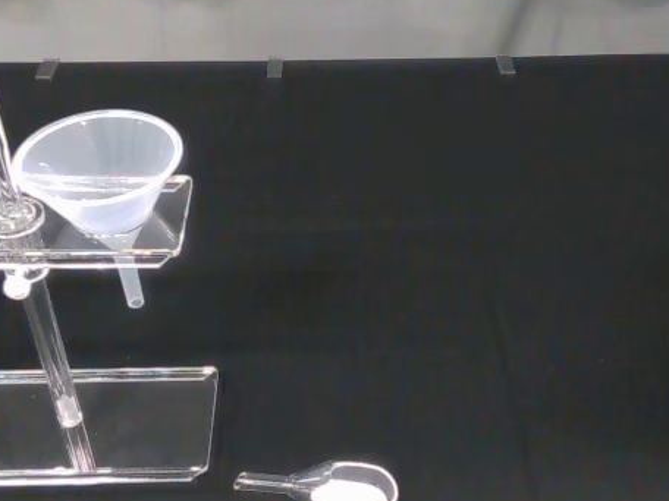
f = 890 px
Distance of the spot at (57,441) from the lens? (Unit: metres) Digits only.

0.618

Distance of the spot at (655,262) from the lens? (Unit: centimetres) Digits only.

77.1

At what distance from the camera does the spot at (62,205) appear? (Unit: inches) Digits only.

18.7

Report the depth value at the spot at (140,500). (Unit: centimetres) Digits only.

58.2

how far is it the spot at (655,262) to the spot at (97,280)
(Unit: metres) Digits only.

0.473

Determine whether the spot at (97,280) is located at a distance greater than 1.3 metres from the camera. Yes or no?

No

